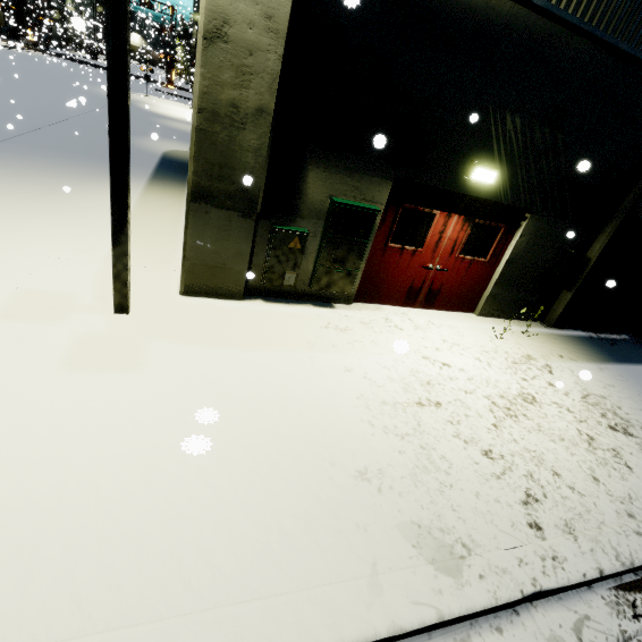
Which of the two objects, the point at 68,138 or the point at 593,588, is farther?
the point at 68,138

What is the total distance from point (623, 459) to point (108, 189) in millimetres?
11277

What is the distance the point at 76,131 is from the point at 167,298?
12377 millimetres

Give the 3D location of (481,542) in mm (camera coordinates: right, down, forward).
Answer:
(1467, 2015, 3343)

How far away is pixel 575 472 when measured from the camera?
4449mm

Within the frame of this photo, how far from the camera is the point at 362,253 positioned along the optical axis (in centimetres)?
602

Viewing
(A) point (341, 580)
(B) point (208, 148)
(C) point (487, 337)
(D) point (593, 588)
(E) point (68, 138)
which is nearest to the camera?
(A) point (341, 580)

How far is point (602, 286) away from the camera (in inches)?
317

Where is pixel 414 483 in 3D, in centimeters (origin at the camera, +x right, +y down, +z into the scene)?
(96, 165, 372)

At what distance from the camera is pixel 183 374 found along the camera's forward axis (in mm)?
4204

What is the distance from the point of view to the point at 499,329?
7.57 m

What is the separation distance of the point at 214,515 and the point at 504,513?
281 centimetres

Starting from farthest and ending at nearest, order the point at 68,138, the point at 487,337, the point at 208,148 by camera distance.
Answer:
1. the point at 68,138
2. the point at 487,337
3. the point at 208,148

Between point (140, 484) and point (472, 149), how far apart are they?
6261mm

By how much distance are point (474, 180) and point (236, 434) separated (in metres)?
5.45

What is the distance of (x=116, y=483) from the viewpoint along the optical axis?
2996 mm

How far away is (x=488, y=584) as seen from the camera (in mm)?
3013

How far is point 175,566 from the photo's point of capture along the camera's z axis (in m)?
2.62

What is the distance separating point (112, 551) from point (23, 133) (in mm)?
13712

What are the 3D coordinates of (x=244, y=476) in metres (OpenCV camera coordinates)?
(-0.69, 1.40, 3.33)

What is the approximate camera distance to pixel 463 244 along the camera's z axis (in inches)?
268

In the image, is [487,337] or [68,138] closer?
[487,337]
